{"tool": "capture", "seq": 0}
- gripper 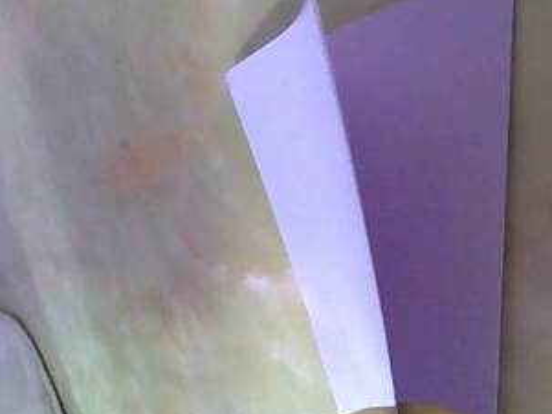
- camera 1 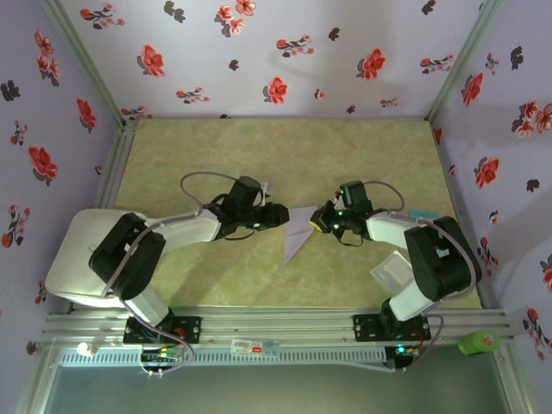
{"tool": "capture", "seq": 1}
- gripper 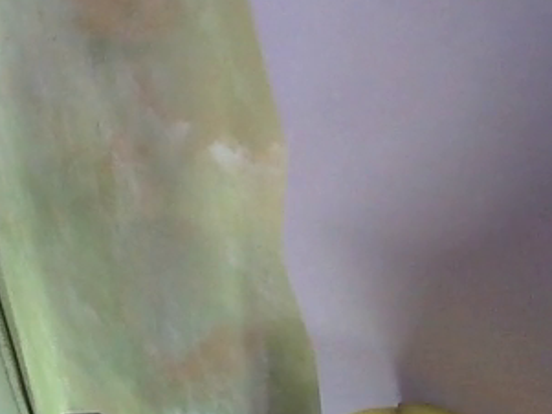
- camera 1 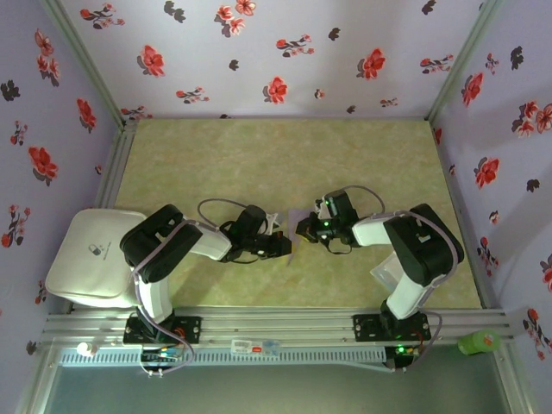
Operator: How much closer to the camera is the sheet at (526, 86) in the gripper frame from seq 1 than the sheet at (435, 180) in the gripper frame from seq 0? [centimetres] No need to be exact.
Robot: 6 cm
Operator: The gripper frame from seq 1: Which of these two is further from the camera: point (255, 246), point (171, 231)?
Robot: point (171, 231)
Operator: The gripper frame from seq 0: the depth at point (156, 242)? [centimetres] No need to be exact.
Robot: 25 cm
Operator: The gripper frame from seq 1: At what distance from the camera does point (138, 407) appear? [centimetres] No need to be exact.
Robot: 25 cm
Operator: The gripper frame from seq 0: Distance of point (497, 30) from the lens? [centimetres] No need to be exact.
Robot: 10 cm
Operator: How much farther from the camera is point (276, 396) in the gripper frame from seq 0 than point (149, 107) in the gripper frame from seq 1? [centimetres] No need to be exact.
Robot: 5 cm
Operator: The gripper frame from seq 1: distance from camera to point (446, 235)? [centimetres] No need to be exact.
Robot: 8 cm
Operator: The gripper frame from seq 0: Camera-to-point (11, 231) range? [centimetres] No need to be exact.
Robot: 44 cm
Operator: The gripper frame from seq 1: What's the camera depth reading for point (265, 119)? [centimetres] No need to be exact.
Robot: 12 cm
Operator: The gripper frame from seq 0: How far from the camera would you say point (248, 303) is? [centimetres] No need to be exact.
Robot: 21 cm
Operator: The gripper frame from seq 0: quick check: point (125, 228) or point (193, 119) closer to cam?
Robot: point (193, 119)
